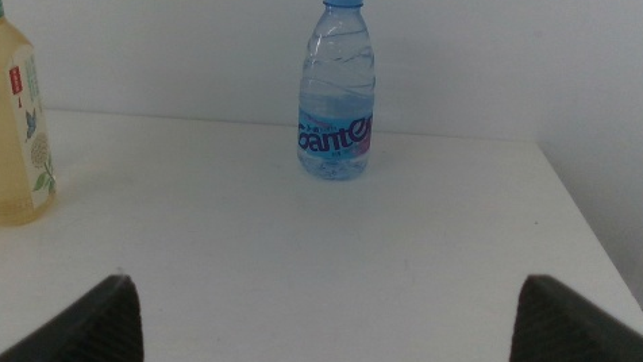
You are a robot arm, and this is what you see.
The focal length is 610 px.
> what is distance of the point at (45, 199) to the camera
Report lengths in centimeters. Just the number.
46.1
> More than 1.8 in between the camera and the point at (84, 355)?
Yes
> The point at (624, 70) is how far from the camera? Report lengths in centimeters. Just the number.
61.4
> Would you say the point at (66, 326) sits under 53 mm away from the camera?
No
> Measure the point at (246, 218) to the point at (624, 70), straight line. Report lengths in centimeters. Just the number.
40.5
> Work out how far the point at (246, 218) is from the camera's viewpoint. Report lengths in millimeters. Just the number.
480
